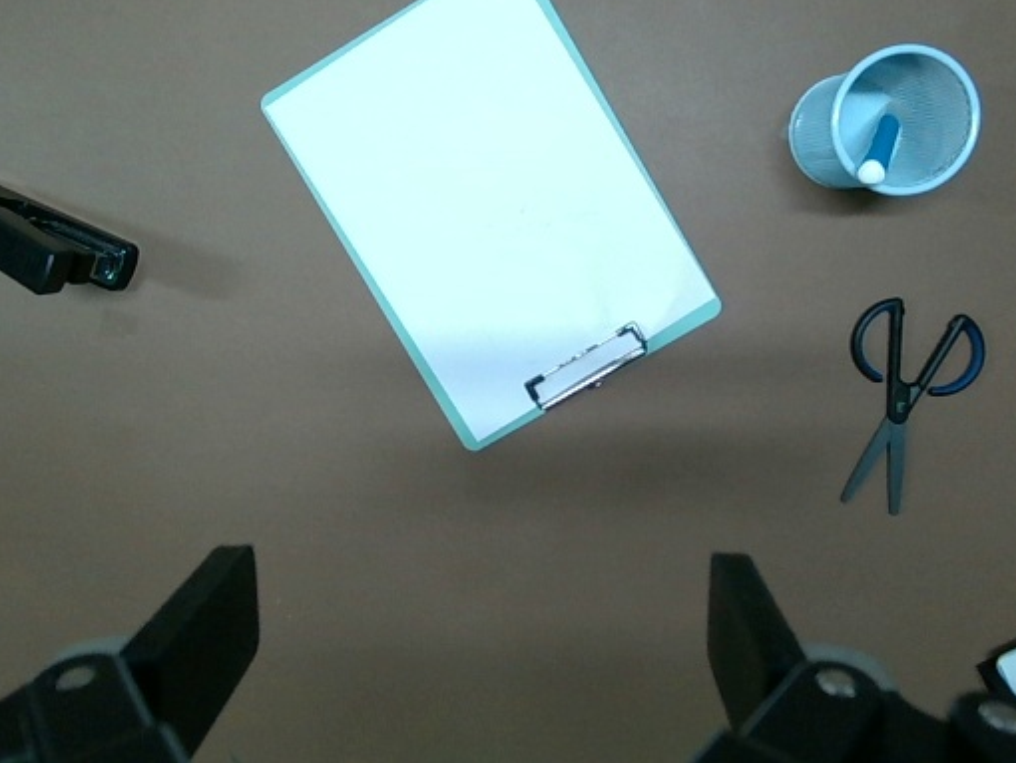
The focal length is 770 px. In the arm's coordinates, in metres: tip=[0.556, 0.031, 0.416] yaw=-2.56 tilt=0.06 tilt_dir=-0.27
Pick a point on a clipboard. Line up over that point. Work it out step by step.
Clipboard: pixel (459, 146)
Going straight down, the gripper lands at: (544, 332)
Error right in the picture ≈ -0.061 m
Error up in the picture ≈ 0.139 m
Picture right, in the arm's axes = (cos(yaw), sin(yaw)) = (cos(-2.56), sin(-2.56)) = (-0.836, -0.549)
Picture up, in the arm's axes = (-sin(yaw), cos(yaw)) = (0.549, -0.836)
Move = error right × picture right + error up × picture up = -0.061 × (-0.836, -0.549) + 0.139 × (0.549, -0.836) = (0.127, -0.083) m
Goal = tip + move = (0.556, 0.031) + (0.127, -0.083) = (0.683, -0.052) m
Distance to move = √(0.127² + (-0.083)²) = 0.152 m
Lined up before the move (within 0.02 m)? 0.152 ≥ 0.02, so no
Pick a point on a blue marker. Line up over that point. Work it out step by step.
Blue marker: pixel (875, 166)
Going straight down, the gripper lands at: (544, 332)
Error right in the picture ≈ 0.197 m
Error up in the picture ≈ 0.110 m
Picture right, in the arm's axes = (cos(yaw), sin(yaw)) = (cos(-2.56), sin(-2.56)) = (-0.836, -0.549)
Picture up, in the arm's axes = (-sin(yaw), cos(yaw)) = (0.549, -0.836)
Move = error right × picture right + error up × picture up = 0.197 × (-0.836, -0.549) + 0.110 × (0.549, -0.836) = (-0.104, -0.200) m
Goal = tip + move = (0.556, 0.031) + (-0.104, -0.200) = (0.452, -0.169) m
Distance to move = √((-0.104)² + (-0.200)²) = 0.225 m
Lined up before the move (within 0.02 m)? 0.225 ≥ 0.02, so no
